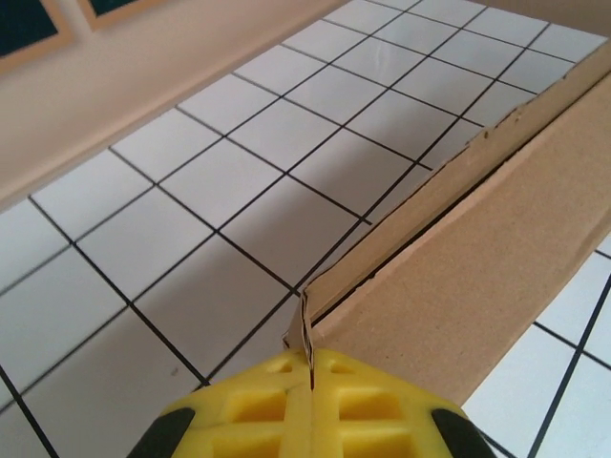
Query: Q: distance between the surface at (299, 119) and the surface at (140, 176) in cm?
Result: ~19.6 cm
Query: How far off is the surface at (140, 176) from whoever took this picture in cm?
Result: ~41.6 cm
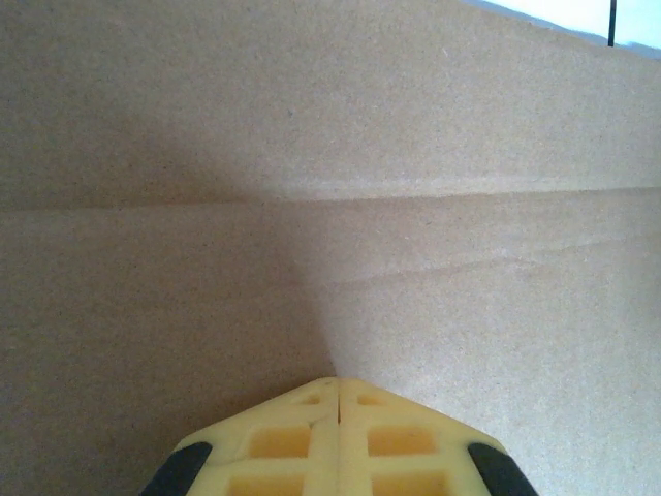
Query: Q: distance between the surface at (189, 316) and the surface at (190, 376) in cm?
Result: ~1.2 cm
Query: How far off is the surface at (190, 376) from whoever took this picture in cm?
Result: ~8.1 cm
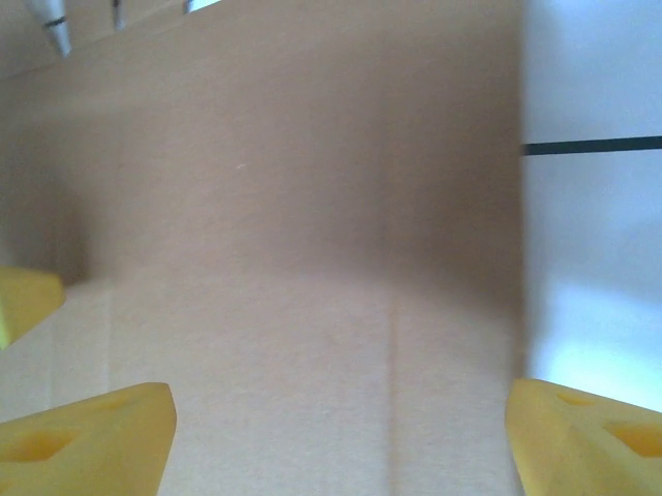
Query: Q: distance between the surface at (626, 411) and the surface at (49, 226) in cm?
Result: ~29.5 cm
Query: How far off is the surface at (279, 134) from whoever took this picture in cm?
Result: ~18.0 cm
